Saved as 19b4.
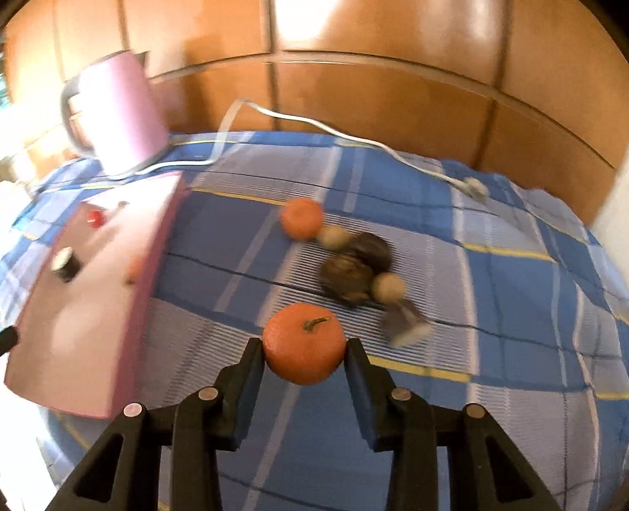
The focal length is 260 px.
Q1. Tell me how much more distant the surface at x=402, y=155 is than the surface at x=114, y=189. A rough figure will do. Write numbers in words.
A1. twelve centimetres

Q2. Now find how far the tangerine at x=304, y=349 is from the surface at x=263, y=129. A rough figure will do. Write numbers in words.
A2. forty-eight centimetres

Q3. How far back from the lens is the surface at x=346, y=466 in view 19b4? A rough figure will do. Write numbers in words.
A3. twelve centimetres

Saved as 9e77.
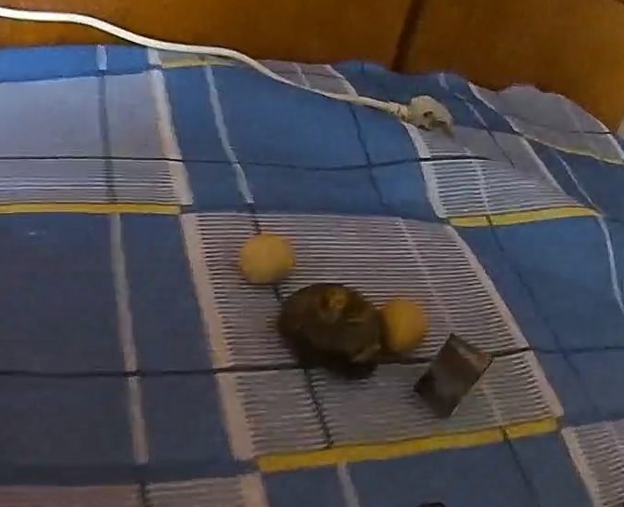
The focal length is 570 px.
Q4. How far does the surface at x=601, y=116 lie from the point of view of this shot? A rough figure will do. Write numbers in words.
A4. seventy centimetres

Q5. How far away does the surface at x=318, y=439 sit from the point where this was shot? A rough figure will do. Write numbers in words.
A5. twenty-three centimetres

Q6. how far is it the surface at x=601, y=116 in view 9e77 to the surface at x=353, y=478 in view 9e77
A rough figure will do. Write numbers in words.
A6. sixty-eight centimetres

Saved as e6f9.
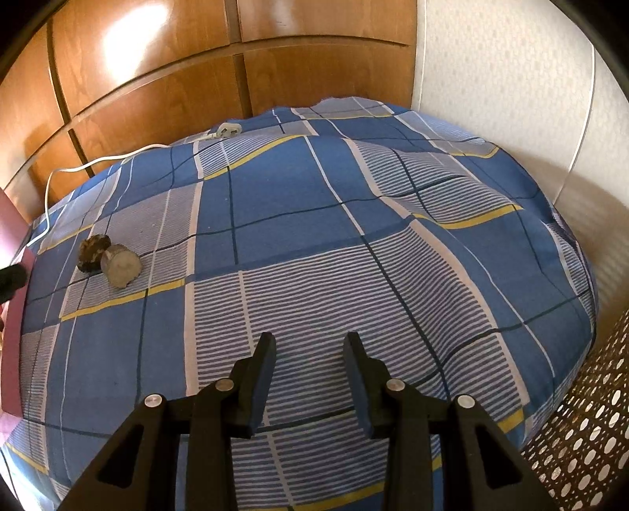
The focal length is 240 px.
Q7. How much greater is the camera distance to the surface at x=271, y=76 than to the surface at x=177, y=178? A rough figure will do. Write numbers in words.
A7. eight centimetres

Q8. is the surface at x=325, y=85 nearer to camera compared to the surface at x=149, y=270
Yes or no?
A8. no

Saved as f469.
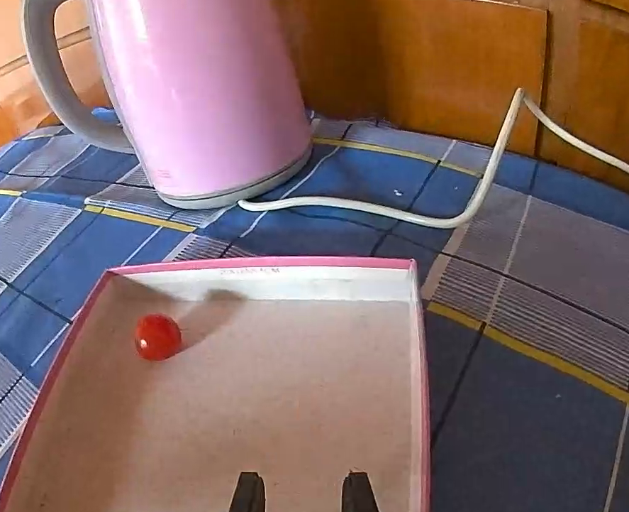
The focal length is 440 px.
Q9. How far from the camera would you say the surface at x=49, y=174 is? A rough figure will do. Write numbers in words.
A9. fifty-two centimetres

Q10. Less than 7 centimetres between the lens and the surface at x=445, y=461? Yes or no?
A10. no

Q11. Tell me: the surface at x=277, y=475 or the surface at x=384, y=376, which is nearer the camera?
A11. the surface at x=277, y=475

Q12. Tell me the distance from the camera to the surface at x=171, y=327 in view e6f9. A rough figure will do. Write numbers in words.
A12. fourteen centimetres

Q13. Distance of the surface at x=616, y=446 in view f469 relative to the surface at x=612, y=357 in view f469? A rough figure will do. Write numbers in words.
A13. six centimetres

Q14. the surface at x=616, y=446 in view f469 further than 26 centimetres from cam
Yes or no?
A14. no

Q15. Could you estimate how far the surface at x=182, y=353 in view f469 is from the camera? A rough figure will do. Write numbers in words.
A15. twenty-three centimetres

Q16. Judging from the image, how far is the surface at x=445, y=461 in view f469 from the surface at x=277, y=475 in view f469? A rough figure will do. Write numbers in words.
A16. eight centimetres

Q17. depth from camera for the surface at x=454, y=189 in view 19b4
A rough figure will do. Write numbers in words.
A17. twenty-nine centimetres

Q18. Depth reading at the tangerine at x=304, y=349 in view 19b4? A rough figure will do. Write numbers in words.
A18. ten centimetres

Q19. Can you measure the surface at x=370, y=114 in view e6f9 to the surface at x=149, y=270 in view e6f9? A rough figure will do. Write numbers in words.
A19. forty-three centimetres

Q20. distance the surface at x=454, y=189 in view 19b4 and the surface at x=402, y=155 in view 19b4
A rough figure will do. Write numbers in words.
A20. fourteen centimetres

